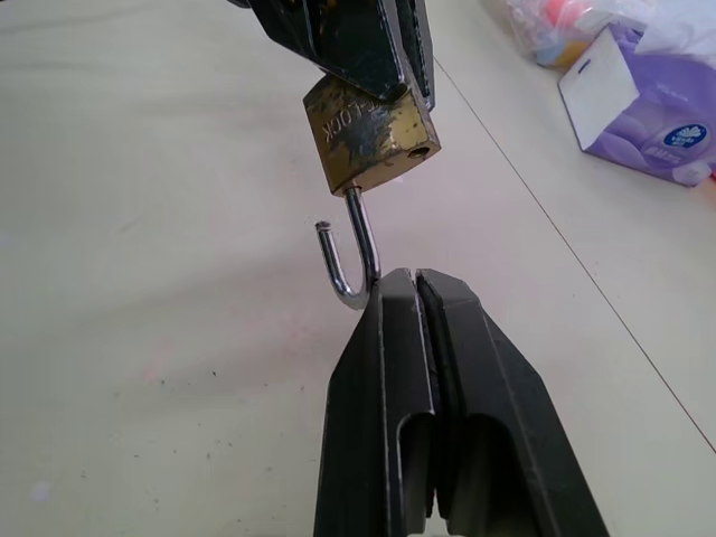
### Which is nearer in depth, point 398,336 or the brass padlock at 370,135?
Point 398,336, I think.

